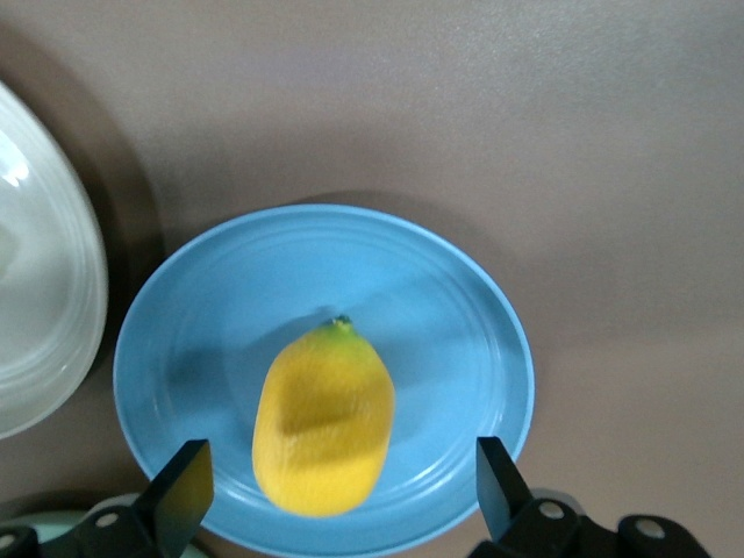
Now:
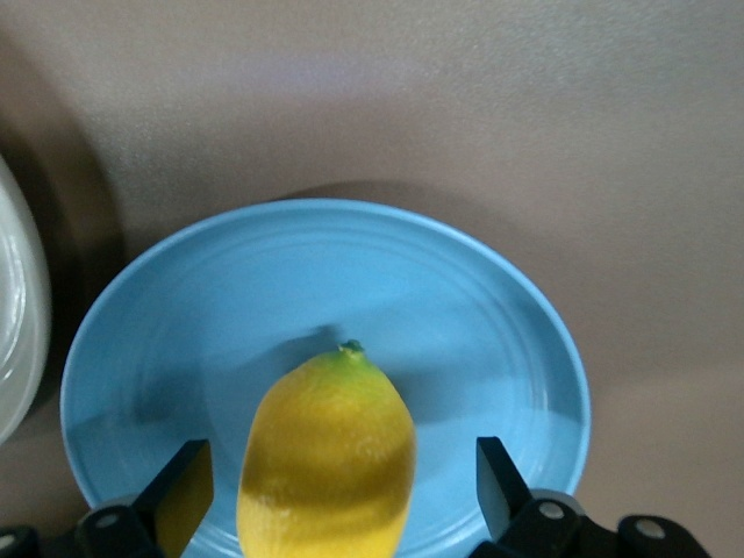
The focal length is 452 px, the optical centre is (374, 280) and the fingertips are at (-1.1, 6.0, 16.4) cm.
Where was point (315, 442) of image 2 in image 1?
[313, 390]
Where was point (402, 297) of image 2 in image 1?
[384, 282]
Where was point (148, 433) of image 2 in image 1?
[179, 395]
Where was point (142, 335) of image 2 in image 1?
[177, 314]
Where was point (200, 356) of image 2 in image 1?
[222, 332]
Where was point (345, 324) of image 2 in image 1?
[339, 305]
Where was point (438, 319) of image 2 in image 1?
[413, 301]
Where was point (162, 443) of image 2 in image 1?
[190, 404]
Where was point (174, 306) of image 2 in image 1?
[202, 292]
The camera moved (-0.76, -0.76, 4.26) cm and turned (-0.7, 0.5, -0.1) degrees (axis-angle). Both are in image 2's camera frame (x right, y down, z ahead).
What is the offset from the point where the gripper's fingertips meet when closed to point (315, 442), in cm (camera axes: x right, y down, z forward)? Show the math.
In image 1: (313, 390)
Lens distortion: small
Corrected for the turn = (313, 390) rotated by (0.7, -0.5, 0.1) degrees = (309, 384)
Parallax in y = 384 - 442 = -58 px
Pixels from centre = 384 - 280 = 104 px
Depth = (focal length × move down - pixels from centre × move ahead) / parallax = (452 × (-0.76) - 104 × 4.26) / (-58) = (-343.52 - 443.04) / (-58) = -786.56 / (-58) = 13.6 cm
Right of the camera = (x - centre x) × depth / focal length = (315 - 374) × 13.6 / 452 = -1.8 cm
Down from the camera = (y - centre y) × depth / focal length = (442 - 280) × 13.6 / 452 = 4.9 cm
Offset = (right, down, depth) - fingertips = (-1.8, 4.9, 13.6) - (-1.1, 6.0, 16.4) = (-0.7, -1.1, -2.8) cm
If I closed now, would that point be between the fingertips? maybe
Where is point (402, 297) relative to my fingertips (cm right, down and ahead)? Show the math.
In image 1: (384, 282)
Lens distortion: small
Corrected for the turn = (384, 282) rotated by (0.7, -0.5, 0.1) degrees = (380, 276)
Parallax in x = 380 - 402 = -22 px
Pixels from centre = 380 - 374 = 6 px
Depth = (focal length × move right - pixels from centre × move ahead) / parallax = (452 × (-0.76) - 6 × 4.26) / (-22) = (-343.52 - 25.56) / (-22) = -369.08 / (-22) = 16.8 cm
Right of the camera = (x - centre x) × depth / focal length = (402 - 374) × 16.8 / 452 = 1.0 cm
Down from the camera = (y - centre y) × depth / focal length = (297 - 280) × 16.8 / 452 = 0.6 cm
Offset = (right, down, depth) - fingertips = (1.0, 0.6, 16.8) - (-1.1, 6.0, 16.4) = (2.1, -5.4, 0.4) cm
If I closed now, would that point be between the fingertips? no
